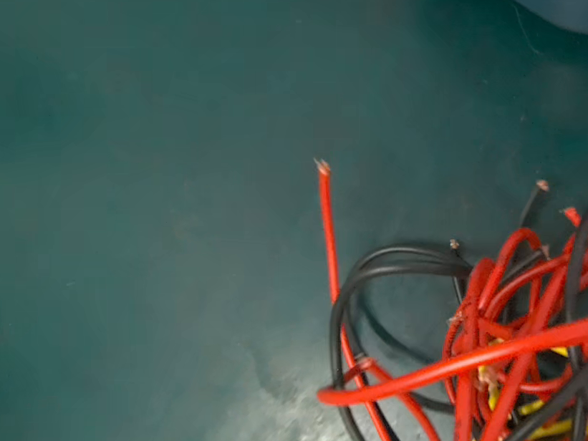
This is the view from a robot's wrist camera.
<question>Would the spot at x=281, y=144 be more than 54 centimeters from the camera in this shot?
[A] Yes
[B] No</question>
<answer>B</answer>
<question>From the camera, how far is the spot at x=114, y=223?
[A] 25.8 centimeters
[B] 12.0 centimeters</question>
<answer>A</answer>
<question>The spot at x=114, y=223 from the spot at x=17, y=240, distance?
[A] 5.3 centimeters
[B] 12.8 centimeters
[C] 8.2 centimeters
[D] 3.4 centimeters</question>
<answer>A</answer>
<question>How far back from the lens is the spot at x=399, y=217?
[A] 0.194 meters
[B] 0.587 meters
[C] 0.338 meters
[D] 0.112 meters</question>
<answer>A</answer>
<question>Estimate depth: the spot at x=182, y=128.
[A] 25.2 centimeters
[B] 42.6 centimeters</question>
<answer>A</answer>
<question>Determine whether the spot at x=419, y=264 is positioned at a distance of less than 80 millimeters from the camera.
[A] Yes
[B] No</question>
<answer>B</answer>
